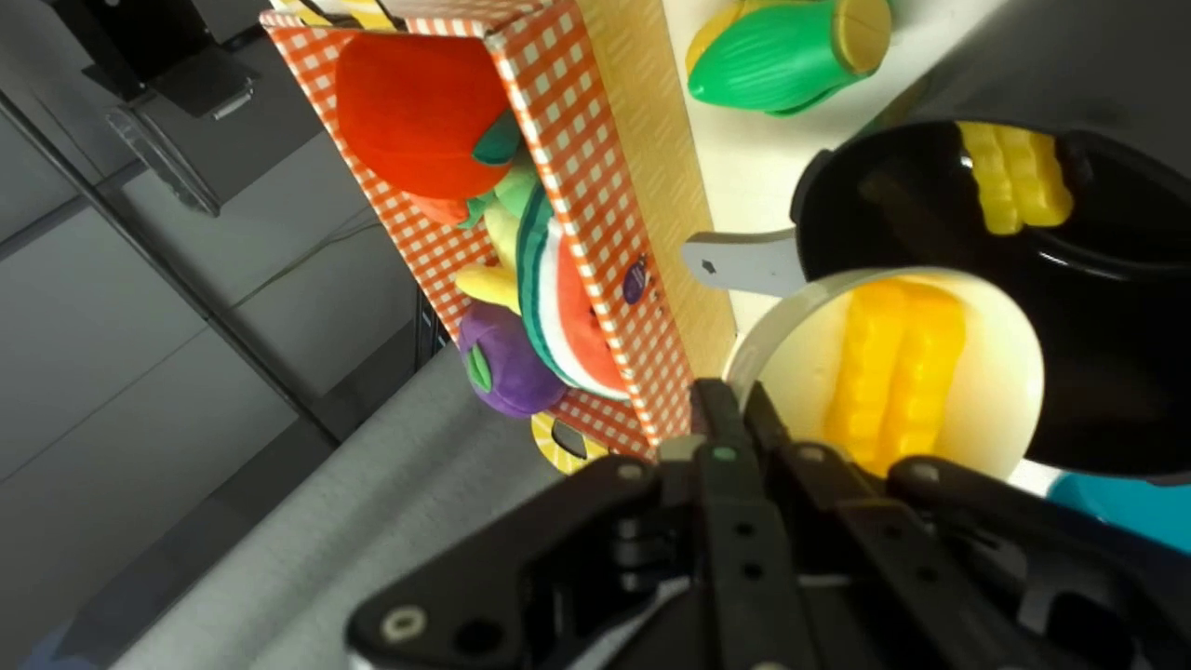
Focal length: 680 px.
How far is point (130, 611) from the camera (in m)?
2.424
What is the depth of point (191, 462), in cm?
242.2
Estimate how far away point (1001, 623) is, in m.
0.077
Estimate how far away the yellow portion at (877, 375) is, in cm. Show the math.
Real size ≈ 2.9 cm
Opposite edges: (839, 367), (949, 390)
Size in the image = √((949 - 839)² + (390 - 367)²) = 112 px
Depth = focal length × real size / size in the image = 680 × 2.9 / 112 = 17.6 cm
